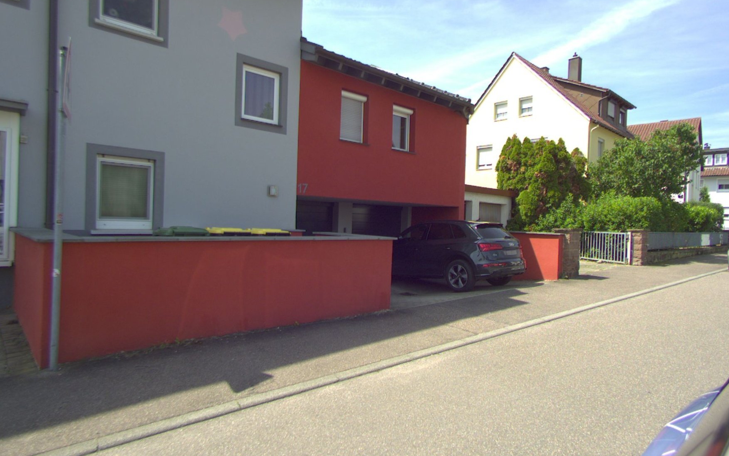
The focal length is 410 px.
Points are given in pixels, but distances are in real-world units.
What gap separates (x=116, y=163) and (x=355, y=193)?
5.15 meters

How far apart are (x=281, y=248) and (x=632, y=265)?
13.2 metres

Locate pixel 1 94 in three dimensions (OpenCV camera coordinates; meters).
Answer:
(-5.08, -1.79, 5.55)

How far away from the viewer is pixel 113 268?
420 centimetres

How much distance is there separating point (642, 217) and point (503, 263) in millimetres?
9162

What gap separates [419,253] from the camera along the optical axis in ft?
34.6

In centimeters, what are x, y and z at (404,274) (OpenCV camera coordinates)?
(107, 120, 1122)

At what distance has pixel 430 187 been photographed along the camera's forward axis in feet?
39.1

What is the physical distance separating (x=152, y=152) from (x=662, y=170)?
17.3 m

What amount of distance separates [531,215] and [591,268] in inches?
171

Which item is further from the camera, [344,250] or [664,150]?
[664,150]

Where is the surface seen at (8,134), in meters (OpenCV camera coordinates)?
(-4.86, -1.24, 5.43)

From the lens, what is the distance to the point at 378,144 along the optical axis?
10.5m

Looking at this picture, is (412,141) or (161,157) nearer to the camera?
(161,157)

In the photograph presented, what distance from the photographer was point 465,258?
990 cm

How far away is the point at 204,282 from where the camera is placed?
4.80m

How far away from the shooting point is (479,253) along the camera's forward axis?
937 cm

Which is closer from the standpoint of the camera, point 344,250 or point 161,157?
point 344,250

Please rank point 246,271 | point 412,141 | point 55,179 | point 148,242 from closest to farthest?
point 148,242
point 246,271
point 55,179
point 412,141

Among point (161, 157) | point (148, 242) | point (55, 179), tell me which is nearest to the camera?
point (148, 242)

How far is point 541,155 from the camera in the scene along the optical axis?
17351mm

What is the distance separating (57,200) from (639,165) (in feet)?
60.7

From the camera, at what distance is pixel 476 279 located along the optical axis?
9513mm
